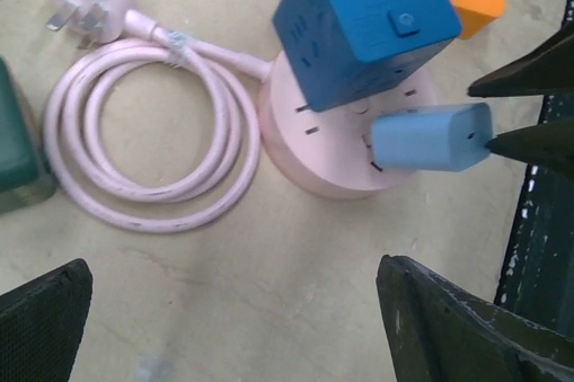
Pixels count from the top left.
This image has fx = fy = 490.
(1) Suppose a sheet of paper hides the photo's left half. Would most of the light blue plug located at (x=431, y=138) be hidden?
Solution: No.
(2) Suppose the light blue plug is slid to the left in the camera's view while the gripper stays still. Relative to the gripper, is the light blue plug moving away from it or toward it?
Solution: Toward it.
